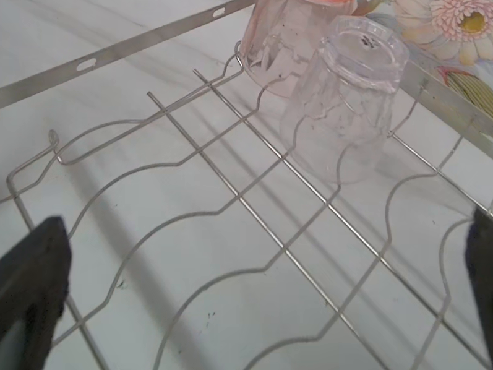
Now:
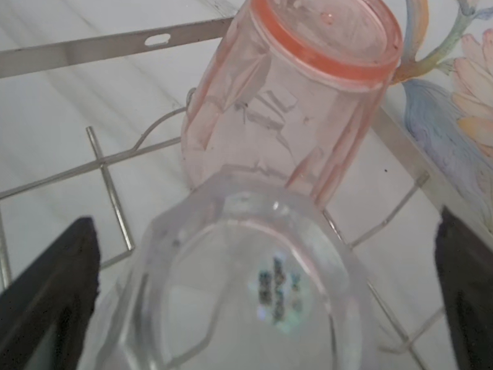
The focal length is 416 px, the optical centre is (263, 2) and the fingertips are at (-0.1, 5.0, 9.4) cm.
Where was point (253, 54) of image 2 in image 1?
[278, 5]
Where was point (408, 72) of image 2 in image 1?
[364, 9]
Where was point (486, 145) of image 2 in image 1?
[422, 43]
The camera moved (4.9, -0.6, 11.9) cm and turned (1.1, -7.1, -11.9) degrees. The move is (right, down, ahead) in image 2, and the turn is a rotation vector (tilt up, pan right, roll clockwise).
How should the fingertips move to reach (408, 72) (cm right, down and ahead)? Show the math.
Same point in image 1: (364, 9)
Lens distortion: small, but non-square pixels can throw off triangulation
Depth by eye: about 33.6 cm
Right of the camera: about 11.7 cm
Down from the camera: about 5.3 cm
Offset = (right, down, depth) - fingertips = (11.7, 5.3, 33.6) - (-0.1, 5.0, 9.4) = (11.8, 0.3, 24.2) cm
Would the fingertips close on that exact spot? no
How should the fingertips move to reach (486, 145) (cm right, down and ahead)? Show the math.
Same point in image 1: (422, 43)
Lens distortion: small, but non-square pixels can throw off triangulation
Depth by eye: about 28.7 cm
Right of the camera: about 15.4 cm
Down from the camera: about 9.3 cm
Offset = (right, down, depth) - fingertips = (15.4, 9.3, 28.7) - (-0.1, 5.0, 9.4) = (15.5, 4.3, 19.3) cm
Would the fingertips close on that exact spot? no
